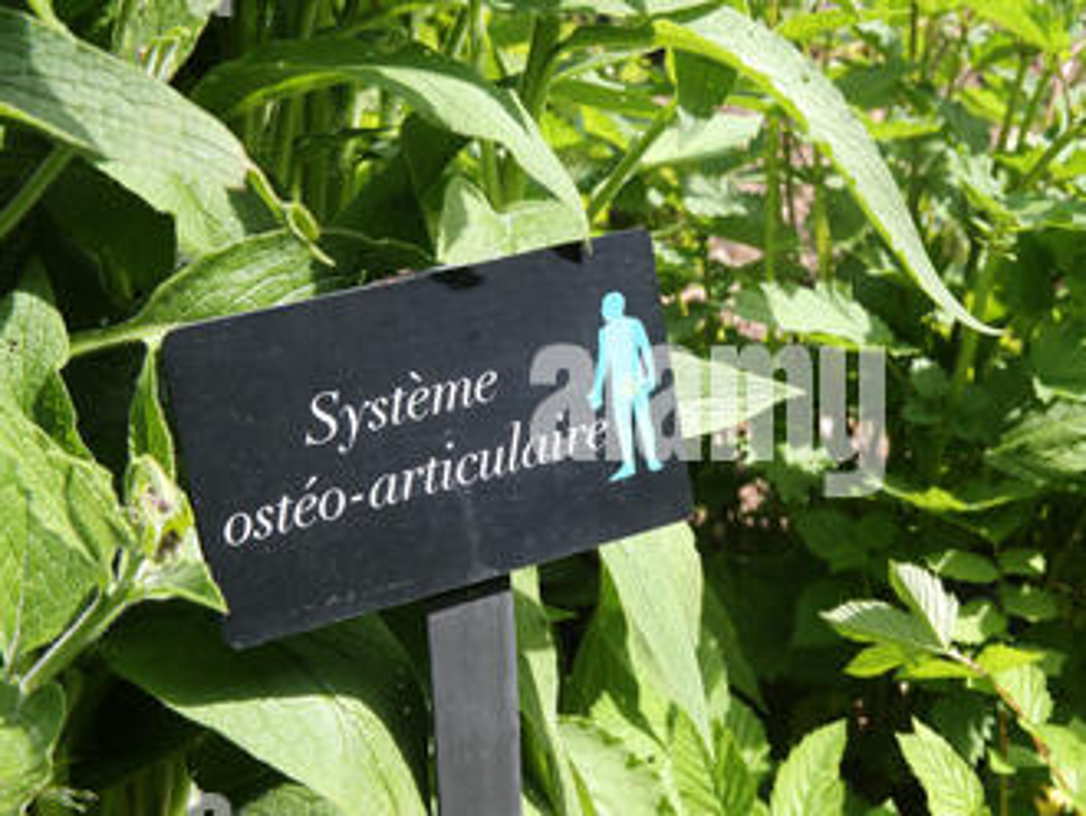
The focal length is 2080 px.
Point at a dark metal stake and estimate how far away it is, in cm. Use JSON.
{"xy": [478, 748], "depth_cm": 88.0}
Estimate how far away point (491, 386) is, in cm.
88.2
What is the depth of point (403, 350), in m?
0.851
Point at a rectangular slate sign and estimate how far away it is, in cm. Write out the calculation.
Location: (426, 429)
Edge pixels: (195, 495), (669, 370)
Apparent span = √((669 − 195)² + (495 − 370)²) = 490 px
True span ≈ 20.4 cm
Depth = focal length × true span / apparent span = 2080 × 20.4 / 490 = 86.6 cm
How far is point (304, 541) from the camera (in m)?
0.841
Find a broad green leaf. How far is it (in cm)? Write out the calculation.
Location: (403, 80)
Edge pixels: (218, 67), (577, 189)
Apparent span = √((577 − 218)² + (189 − 67)²) = 379 px
True span ≈ 15.1 cm
Depth = focal length × true span / apparent span = 2080 × 15.1 / 379 = 82.9 cm
